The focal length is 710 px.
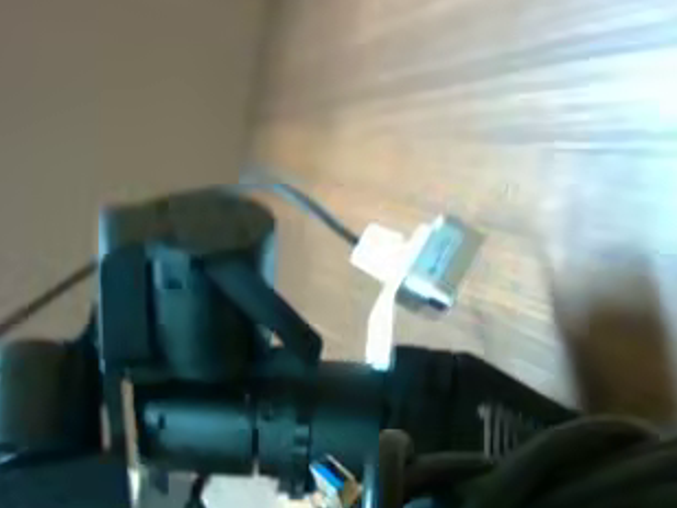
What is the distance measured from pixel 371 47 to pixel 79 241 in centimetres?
48.3

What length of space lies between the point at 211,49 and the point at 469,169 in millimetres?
567

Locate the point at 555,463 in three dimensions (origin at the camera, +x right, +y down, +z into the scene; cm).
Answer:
(4.2, 4.0, 13.3)

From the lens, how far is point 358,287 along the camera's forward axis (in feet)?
1.970

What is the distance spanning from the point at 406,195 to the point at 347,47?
215 millimetres

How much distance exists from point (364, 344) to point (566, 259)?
0.234 metres

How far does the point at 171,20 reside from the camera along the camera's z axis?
0.915 meters

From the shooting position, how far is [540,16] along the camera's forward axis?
423mm

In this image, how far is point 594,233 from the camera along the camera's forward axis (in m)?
0.357

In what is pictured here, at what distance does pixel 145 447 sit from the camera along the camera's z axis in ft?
0.955

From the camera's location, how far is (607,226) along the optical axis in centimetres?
34.8

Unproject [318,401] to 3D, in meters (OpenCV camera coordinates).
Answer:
(-0.008, 0.061, 0.290)

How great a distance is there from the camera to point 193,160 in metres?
0.953

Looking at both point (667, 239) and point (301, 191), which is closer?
point (667, 239)

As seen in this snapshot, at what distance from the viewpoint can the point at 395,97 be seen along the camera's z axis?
583mm

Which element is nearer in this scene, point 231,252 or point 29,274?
point 231,252

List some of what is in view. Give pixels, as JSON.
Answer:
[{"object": "cables", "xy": [667, 495]}]

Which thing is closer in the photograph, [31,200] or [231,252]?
[231,252]
